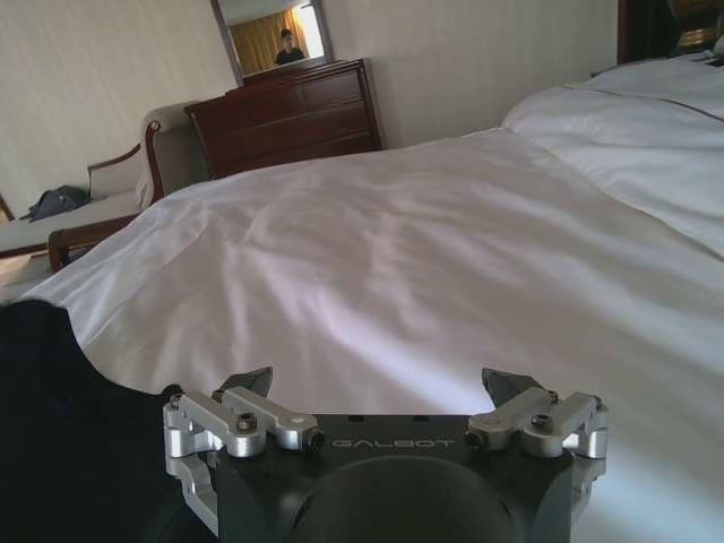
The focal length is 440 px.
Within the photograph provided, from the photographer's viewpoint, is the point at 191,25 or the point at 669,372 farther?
the point at 191,25

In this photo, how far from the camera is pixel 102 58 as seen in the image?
10.305ft

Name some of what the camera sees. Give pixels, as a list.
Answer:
- dark shirt (51, 430)

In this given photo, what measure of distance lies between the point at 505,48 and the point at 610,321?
300.2 centimetres

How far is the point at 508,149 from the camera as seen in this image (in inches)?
38.90

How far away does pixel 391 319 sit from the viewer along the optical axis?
0.435 meters

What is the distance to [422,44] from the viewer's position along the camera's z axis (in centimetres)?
290.1

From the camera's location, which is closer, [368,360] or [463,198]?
[368,360]

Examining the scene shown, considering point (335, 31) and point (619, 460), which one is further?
point (335, 31)

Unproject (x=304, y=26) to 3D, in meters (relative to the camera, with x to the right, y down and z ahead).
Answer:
(-0.340, -1.633, 2.900)

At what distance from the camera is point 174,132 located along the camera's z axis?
9.028 feet

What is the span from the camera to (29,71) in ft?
10.606

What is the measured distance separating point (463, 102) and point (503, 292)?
9.550 ft

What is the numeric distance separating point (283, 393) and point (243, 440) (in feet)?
0.925

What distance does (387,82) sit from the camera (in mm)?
3026

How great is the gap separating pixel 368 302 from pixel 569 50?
3.085m

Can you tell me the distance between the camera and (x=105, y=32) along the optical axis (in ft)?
10.041

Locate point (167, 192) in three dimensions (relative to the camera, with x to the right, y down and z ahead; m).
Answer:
(-1.192, -0.516, 2.794)
